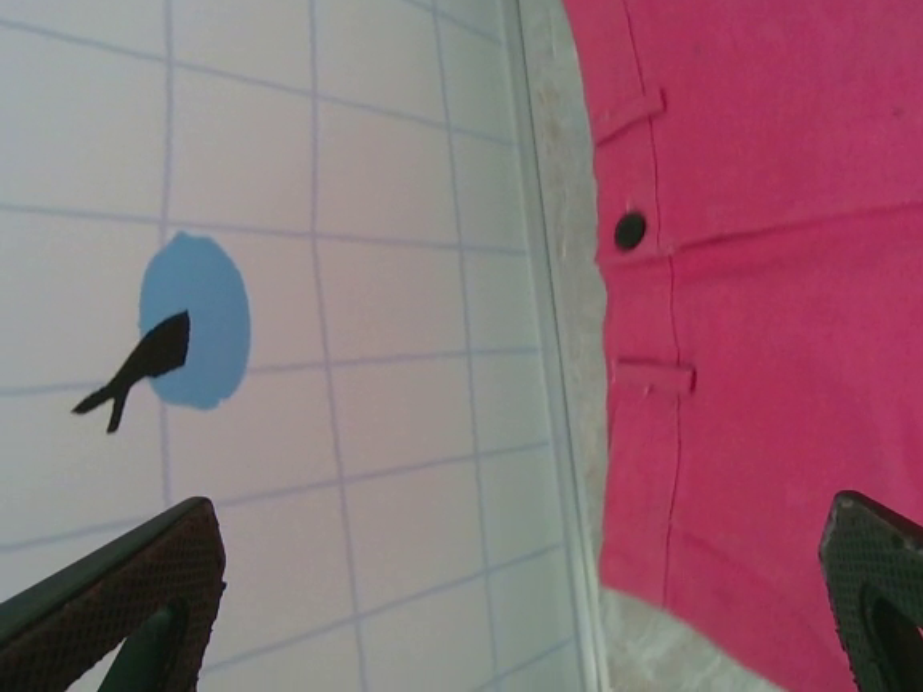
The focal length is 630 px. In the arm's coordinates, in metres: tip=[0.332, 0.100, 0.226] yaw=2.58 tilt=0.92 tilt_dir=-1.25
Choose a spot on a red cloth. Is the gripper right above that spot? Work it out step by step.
Red cloth: at (806, 87)
Going straight down, the gripper lands at: (911, 415)
Offset right in the picture ≈ -0.035 m
Offset up in the picture ≈ 0.142 m
Picture right, in the arm's axes = (cos(yaw), sin(yaw)) = (cos(2.58), sin(2.58)) = (-0.846, 0.533)
Picture up, in the arm's axes = (-sin(yaw), cos(yaw)) = (-0.533, -0.846)
Move = offset right * picture right + offset up * picture up = -0.035 * (-0.846, 0.533) + 0.142 * (-0.533, -0.846) = (-0.046, -0.139) m
Goal = tip + move = (0.332, 0.100) + (-0.046, -0.139) = (0.286, -0.039) m
Length of the move = sqrt((-0.046)^2 + (-0.139)^2) = 0.146 m
Lined up (within 0.02 m)? 0.146 >= 0.02, so no
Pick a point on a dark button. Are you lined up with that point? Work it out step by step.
Dark button: at (632, 226)
Going straight down, the gripper lands at: (911, 415)
Offset right in the picture ≈ -0.124 m
Offset up in the picture ≈ 0.091 m
Picture right, in the arm's axes = (cos(yaw), sin(yaw)) = (cos(2.58), sin(2.58)) = (-0.846, 0.533)
Picture up, in the arm's axes = (-sin(yaw), cos(yaw)) = (-0.533, -0.846)
Move = offset right * picture right + offset up * picture up = -0.124 * (-0.846, 0.533) + 0.091 * (-0.533, -0.846) = (0.056, -0.143) m
Goal = tip + move = (0.332, 0.100) + (0.056, -0.143) = (0.388, -0.043) m
Length of the move = sqrt(0.056^2 + (-0.143)^2) = 0.154 m
Lined up (within 0.02 m)? 0.154 >= 0.02, so no
